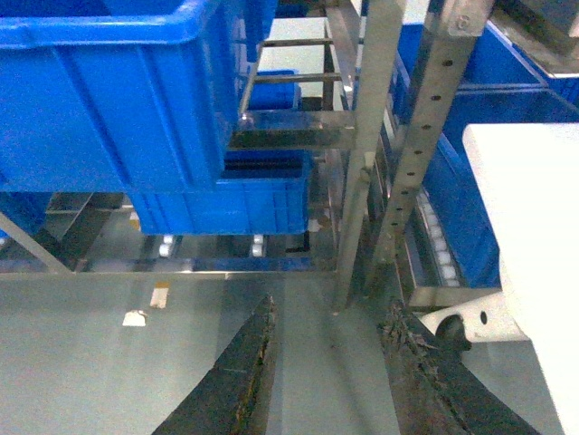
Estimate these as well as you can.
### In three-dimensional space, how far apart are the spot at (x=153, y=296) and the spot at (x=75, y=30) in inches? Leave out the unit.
37.6

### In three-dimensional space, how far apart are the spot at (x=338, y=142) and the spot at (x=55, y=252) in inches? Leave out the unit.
27.6

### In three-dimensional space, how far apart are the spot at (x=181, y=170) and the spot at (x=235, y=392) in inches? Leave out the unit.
12.5

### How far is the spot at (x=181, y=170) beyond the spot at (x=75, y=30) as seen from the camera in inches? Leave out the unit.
3.8

